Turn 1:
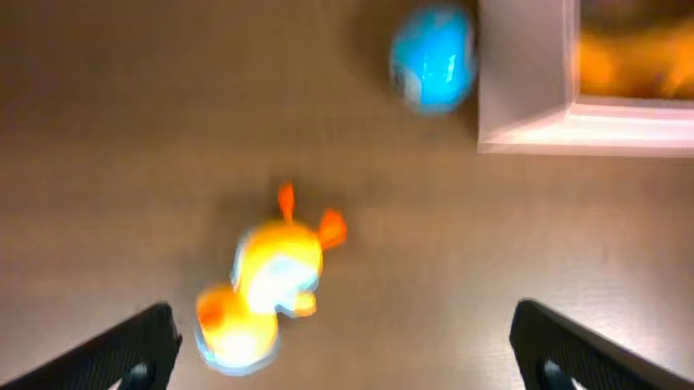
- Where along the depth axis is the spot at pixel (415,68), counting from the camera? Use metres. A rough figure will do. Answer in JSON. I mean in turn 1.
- {"answer_m": 0.22}
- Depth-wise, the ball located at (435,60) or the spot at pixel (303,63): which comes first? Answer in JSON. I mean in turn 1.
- {"answer": "ball located at (435,60)"}
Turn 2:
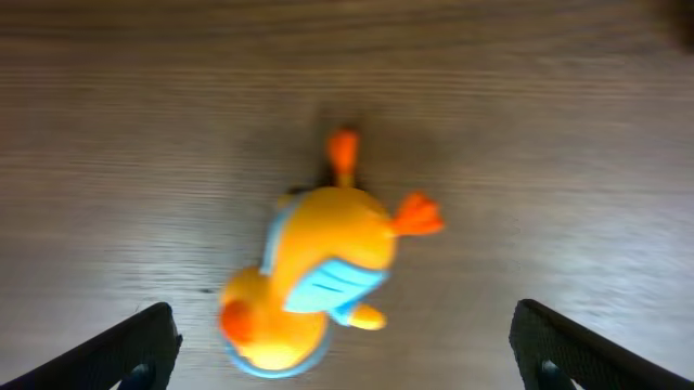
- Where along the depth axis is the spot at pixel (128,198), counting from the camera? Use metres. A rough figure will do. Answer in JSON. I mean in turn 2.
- {"answer_m": 0.20}
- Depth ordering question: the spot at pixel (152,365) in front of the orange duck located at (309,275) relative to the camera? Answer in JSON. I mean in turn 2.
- {"answer": true}
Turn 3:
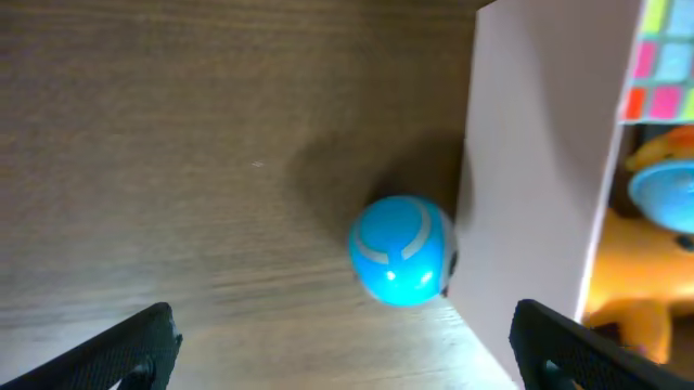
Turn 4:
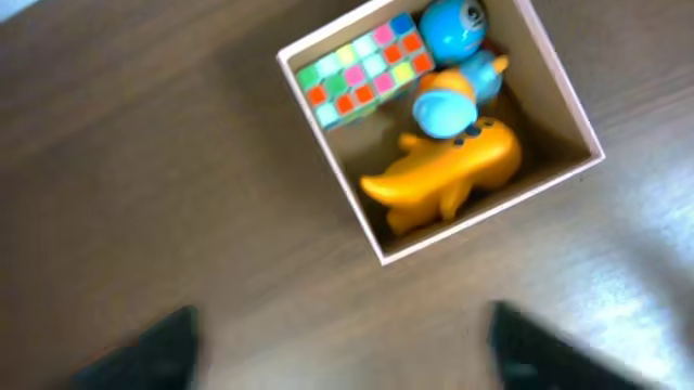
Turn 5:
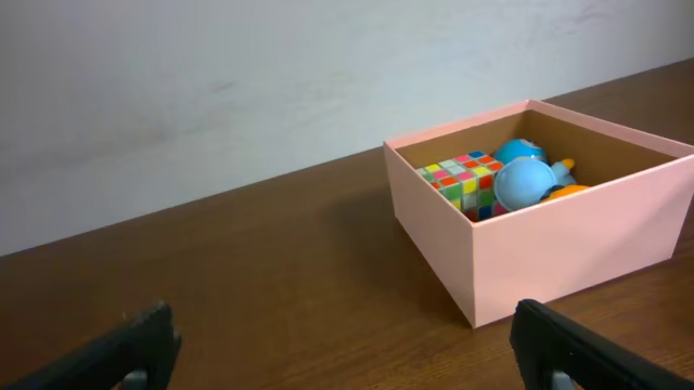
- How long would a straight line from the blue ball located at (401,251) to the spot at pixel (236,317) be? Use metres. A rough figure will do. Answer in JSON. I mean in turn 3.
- {"answer_m": 0.12}
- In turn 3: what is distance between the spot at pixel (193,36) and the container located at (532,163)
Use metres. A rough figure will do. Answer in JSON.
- {"answer_m": 0.18}
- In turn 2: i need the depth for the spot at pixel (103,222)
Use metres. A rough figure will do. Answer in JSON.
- {"answer_m": 0.20}
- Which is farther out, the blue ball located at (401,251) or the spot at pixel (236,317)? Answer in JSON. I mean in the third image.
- {"answer": "spot at pixel (236,317)"}
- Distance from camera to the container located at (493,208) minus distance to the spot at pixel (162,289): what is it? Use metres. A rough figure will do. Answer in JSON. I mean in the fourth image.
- {"answer_m": -0.13}
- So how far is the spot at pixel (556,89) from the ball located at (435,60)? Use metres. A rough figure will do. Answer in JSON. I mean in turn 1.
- {"answer_m": 0.07}
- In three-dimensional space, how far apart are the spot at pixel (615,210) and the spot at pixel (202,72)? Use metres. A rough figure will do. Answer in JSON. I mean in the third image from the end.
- {"answer_m": 0.26}
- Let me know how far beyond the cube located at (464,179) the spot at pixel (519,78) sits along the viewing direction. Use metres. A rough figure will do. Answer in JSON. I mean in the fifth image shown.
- {"answer_m": 0.27}
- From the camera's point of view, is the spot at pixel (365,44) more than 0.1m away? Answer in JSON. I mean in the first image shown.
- {"answer": true}
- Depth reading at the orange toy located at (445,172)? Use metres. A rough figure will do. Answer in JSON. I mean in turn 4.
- {"answer_m": 0.31}
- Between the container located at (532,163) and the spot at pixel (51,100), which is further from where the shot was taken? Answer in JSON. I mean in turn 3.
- {"answer": "spot at pixel (51,100)"}
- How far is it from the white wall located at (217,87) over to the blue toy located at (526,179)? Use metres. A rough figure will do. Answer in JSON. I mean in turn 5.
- {"answer_m": 0.45}
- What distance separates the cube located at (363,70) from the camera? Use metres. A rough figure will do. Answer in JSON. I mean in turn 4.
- {"answer_m": 0.32}
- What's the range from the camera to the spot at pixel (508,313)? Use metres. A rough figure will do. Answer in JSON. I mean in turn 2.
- {"answer_m": 0.20}
